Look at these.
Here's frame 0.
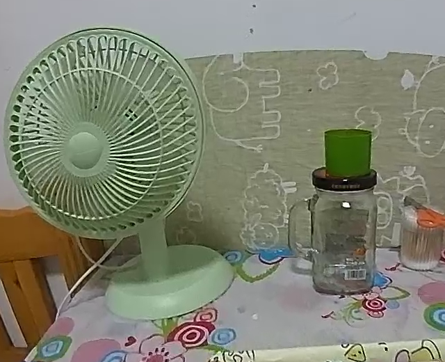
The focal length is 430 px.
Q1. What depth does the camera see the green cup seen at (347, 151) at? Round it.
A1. Close to 0.44 m.

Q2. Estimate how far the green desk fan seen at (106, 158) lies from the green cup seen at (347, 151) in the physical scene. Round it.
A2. approx 0.24 m

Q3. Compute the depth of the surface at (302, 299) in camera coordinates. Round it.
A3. Estimated at 0.47 m.

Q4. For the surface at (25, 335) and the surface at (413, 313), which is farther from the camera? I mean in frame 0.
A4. The surface at (25, 335) lies farther out.

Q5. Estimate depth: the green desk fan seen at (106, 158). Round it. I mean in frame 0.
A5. That's 0.39 m.

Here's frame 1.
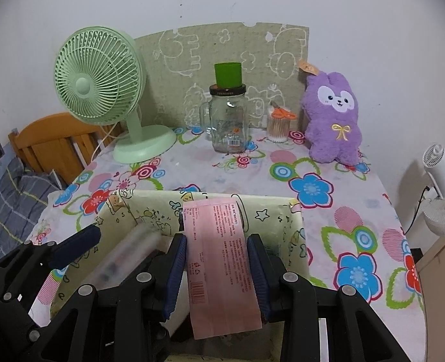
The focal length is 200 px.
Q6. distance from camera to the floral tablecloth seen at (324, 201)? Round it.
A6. About 0.30 m.

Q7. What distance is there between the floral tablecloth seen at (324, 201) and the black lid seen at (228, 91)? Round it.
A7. Just about 0.25 m.

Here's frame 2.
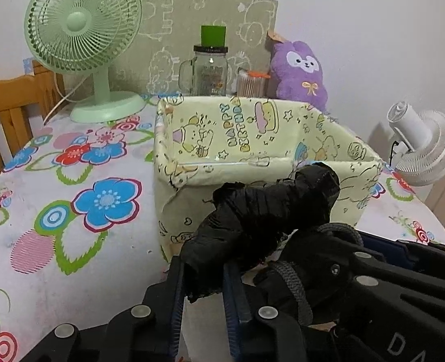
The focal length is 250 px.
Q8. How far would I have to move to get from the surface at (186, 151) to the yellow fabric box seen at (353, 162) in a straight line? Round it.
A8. Somewhere around 0.19 m.

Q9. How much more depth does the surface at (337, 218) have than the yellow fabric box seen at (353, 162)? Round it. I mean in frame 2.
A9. Around 0.03 m, I think.

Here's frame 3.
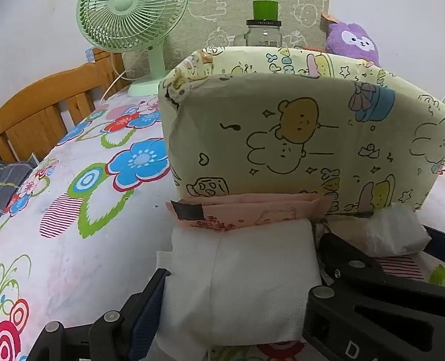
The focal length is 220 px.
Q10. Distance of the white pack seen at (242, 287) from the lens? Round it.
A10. It's 0.08 m away.

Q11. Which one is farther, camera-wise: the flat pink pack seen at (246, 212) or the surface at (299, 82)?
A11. My answer is the flat pink pack seen at (246, 212).

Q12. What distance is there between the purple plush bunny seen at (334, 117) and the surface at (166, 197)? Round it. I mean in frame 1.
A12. ~0.35 m

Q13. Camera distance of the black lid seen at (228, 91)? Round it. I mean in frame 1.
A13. Estimated at 0.34 m.

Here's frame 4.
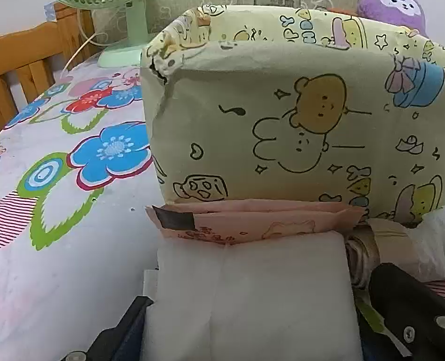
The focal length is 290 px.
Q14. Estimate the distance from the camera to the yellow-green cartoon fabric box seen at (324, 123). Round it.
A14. Approximately 0.10 m.

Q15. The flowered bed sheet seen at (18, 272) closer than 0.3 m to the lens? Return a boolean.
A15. True

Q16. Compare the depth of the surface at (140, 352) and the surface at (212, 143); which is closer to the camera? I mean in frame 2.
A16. Going with the surface at (140, 352).

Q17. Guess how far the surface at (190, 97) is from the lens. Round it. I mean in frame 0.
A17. Its depth is about 0.39 m.

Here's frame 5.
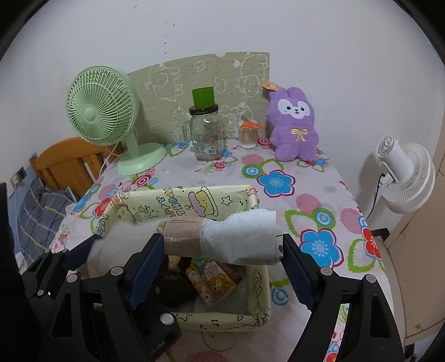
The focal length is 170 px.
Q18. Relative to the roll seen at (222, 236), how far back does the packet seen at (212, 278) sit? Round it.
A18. It's 0.05 m deeper.

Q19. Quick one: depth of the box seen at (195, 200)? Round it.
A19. The depth is 0.21 m.

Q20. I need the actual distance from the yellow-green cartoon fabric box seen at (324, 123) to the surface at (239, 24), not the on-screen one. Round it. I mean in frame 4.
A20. Looks like 0.15 m.

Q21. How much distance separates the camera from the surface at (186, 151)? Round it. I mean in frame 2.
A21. Somewhere near 0.30 m.

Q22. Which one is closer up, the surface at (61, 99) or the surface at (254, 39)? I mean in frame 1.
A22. The surface at (61, 99), it seems.

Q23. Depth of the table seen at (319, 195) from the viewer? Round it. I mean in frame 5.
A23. 0.31 m or so.

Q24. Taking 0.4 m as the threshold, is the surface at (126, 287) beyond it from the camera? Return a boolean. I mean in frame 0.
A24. True

